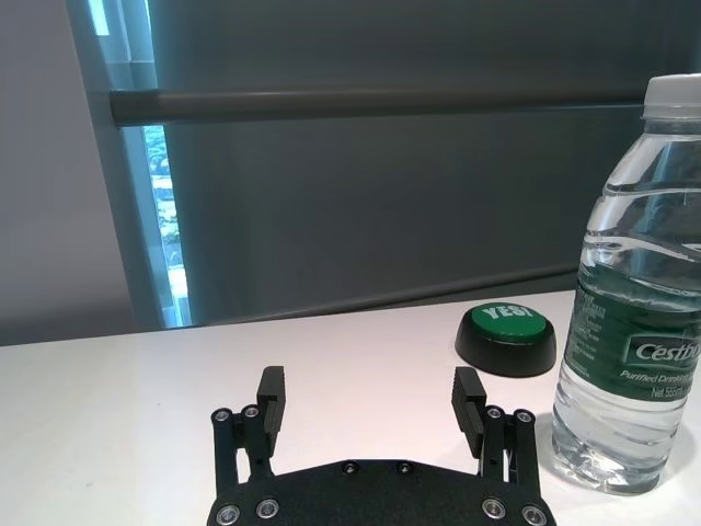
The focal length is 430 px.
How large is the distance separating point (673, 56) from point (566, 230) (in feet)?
1.548

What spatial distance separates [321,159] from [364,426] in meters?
0.612

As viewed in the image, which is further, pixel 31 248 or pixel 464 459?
pixel 31 248

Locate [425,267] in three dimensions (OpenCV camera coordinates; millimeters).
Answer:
(171, 12, 934)

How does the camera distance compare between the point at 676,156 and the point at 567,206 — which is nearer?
the point at 676,156

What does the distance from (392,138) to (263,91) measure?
33.9 cm

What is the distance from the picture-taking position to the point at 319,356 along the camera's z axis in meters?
0.391

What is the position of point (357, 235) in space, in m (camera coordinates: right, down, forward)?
(0.022, -0.056, 0.891)

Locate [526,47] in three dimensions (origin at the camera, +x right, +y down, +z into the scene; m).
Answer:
(0.371, -0.444, 0.880)

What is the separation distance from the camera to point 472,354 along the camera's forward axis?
36.5 centimetres

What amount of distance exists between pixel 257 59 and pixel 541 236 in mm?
740

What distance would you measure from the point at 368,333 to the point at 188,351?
0.569 feet

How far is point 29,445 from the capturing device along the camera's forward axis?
0.971 ft

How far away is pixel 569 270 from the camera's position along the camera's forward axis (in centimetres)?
104.8

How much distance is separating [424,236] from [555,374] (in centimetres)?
59.0

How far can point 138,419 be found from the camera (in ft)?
1.043

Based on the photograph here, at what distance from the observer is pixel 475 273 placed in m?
0.979

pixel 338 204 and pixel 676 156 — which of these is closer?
pixel 676 156

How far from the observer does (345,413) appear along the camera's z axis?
0.318 metres

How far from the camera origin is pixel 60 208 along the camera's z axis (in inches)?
16.92

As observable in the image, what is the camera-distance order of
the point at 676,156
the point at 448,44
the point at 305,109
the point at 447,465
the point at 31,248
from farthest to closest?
1. the point at 448,44
2. the point at 305,109
3. the point at 31,248
4. the point at 447,465
5. the point at 676,156

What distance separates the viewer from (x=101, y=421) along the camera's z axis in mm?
317

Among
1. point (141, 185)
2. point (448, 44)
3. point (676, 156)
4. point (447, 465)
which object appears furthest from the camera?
point (448, 44)
